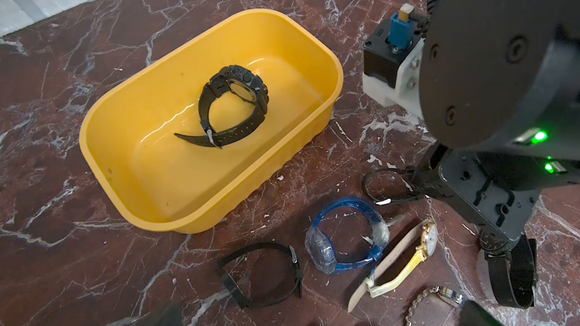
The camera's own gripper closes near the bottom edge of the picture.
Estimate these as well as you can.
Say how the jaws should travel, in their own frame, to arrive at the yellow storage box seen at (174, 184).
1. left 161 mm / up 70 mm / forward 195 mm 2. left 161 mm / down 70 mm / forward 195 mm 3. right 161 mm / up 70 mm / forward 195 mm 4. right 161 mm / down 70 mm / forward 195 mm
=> 2
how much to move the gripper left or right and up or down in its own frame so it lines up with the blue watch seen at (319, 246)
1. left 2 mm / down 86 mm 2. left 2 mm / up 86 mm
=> 1
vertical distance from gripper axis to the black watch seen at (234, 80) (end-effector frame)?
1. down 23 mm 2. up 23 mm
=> 2
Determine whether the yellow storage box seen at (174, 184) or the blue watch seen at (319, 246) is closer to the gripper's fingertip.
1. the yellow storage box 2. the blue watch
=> 2
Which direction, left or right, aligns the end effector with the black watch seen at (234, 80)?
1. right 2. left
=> 2
